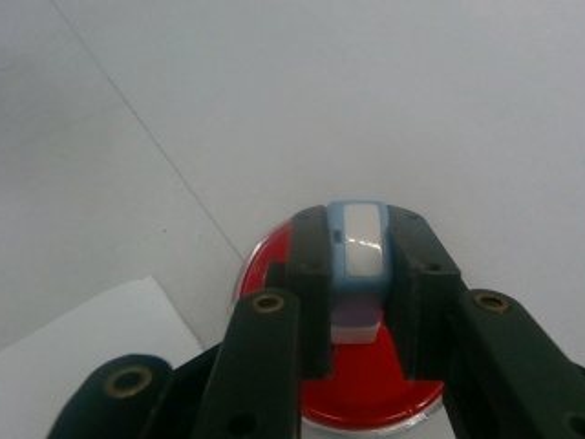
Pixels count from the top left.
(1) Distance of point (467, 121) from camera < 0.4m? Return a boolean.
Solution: true
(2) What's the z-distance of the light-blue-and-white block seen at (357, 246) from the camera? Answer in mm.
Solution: The light-blue-and-white block seen at (357, 246) sits about 89mm away.
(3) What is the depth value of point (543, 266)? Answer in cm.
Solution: Roughly 15.1cm from the viewpoint.
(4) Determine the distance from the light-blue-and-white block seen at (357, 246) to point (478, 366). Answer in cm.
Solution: About 3.7cm.
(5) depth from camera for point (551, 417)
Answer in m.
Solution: The camera is 0.044m from point (551, 417).
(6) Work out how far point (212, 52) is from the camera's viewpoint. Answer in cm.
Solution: The camera is 22.9cm from point (212, 52).
